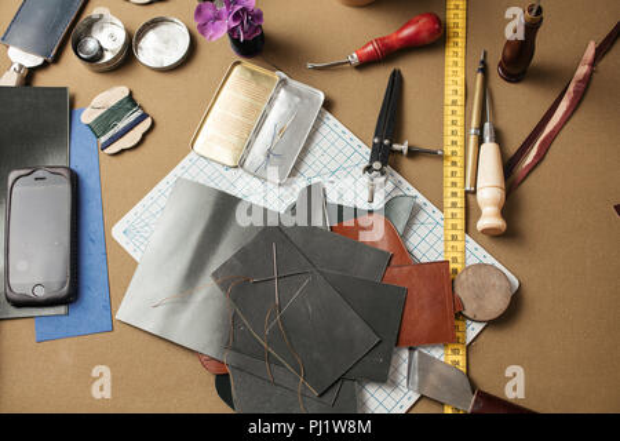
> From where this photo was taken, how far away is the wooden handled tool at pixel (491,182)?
~60.2 cm
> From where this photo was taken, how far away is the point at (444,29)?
~64.5 cm
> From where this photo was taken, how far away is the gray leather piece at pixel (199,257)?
~61.7 cm
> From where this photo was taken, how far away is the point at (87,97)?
~64.7 cm
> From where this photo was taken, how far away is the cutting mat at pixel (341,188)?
~62.8 cm
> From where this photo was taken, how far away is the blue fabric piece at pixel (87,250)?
~62.7 cm
